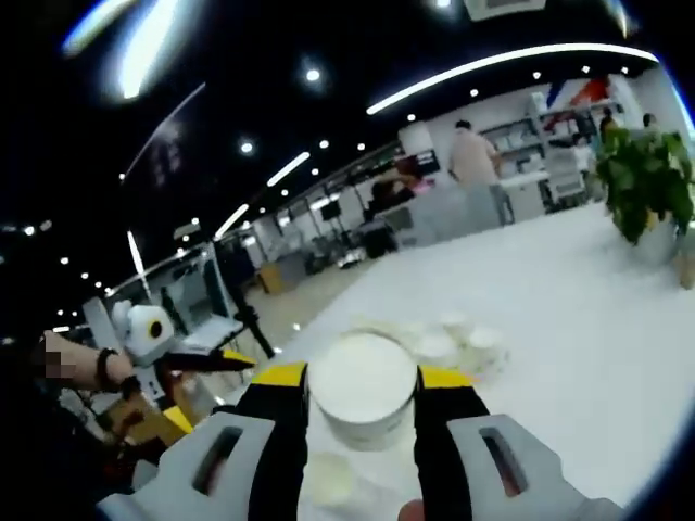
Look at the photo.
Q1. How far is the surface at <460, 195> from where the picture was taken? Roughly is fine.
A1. 103 centimetres

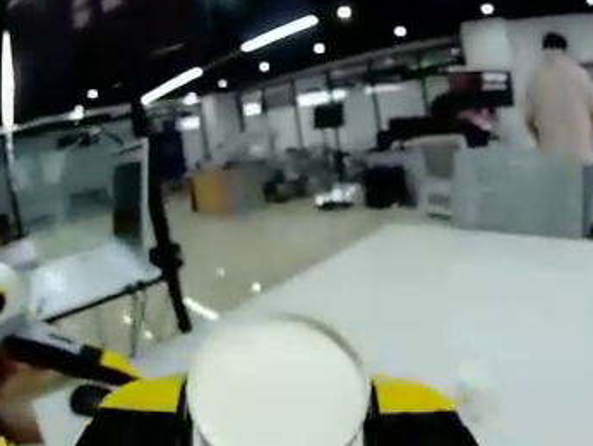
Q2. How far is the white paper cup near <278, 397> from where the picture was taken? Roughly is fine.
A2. 9 centimetres

